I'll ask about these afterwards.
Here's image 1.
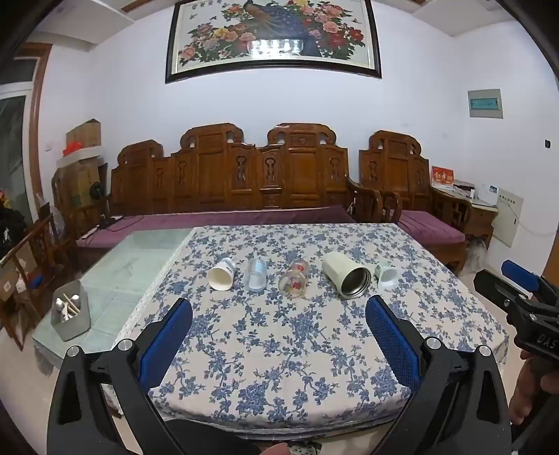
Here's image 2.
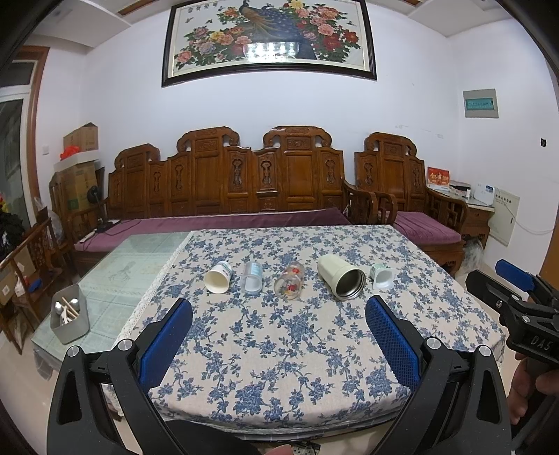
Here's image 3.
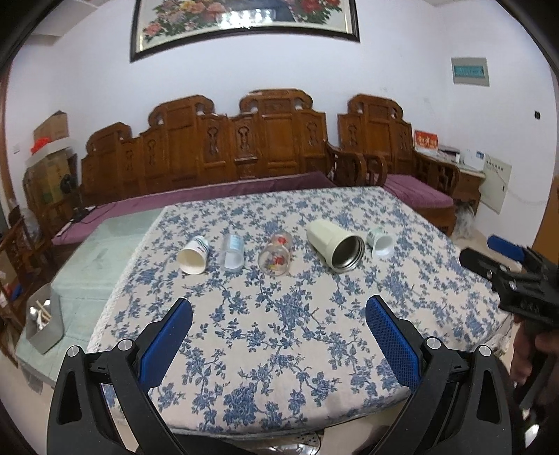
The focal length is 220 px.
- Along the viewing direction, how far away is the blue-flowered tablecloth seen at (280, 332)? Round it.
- 34 cm.
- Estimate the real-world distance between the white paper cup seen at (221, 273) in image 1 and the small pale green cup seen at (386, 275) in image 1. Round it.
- 45 cm.
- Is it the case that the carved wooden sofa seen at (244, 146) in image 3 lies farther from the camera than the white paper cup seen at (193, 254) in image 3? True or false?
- True.
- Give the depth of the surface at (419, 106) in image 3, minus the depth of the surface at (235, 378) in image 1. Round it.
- 103 cm.
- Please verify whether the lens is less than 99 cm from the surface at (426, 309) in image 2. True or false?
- True.
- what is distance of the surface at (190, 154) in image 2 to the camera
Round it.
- 153 cm.
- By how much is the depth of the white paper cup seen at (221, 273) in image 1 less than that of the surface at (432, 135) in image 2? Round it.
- 92 cm.
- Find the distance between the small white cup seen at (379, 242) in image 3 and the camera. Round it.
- 50 cm.
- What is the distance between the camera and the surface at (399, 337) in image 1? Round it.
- 8 cm.
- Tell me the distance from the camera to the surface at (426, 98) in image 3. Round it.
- 131 cm.
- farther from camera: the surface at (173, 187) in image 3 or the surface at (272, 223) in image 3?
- The surface at (173, 187) in image 3.
